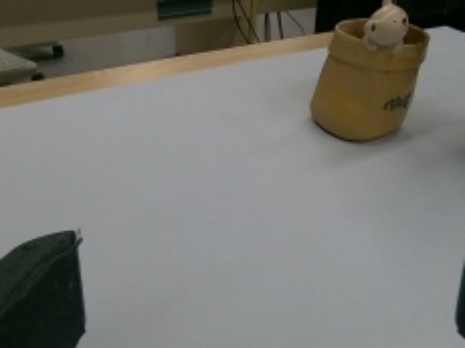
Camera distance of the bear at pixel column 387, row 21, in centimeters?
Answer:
29.6 cm from the camera.
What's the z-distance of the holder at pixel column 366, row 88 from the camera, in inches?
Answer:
Estimated at 13.1 in.
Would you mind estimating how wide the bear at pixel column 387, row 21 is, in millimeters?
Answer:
That'd be about 28 mm.
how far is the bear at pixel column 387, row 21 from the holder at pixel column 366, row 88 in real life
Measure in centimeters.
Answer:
About 5.0 cm apart.
